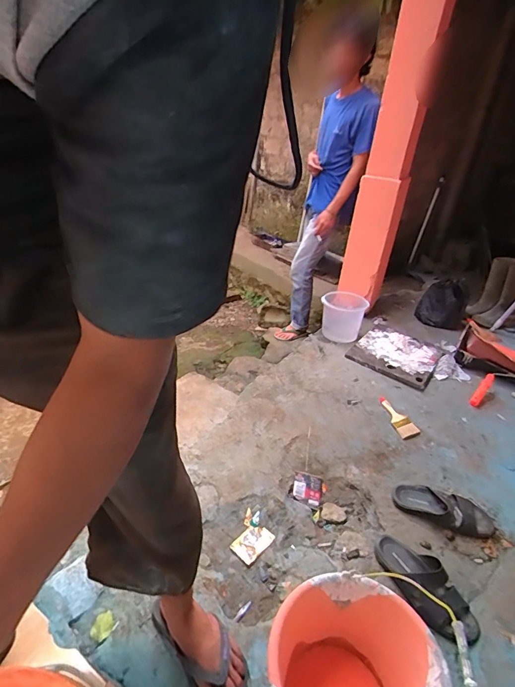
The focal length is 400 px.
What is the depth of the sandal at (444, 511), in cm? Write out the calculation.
Opposite edges: (392, 491), (496, 530)
Actual span ≈ 31.1 cm
Span in pixels = √((496 − 392)² + (530 − 491)²) = 111 px
Depth = focal length × actual span / span in pixels = 400 × 31.1 / 111 = 112.1 cm
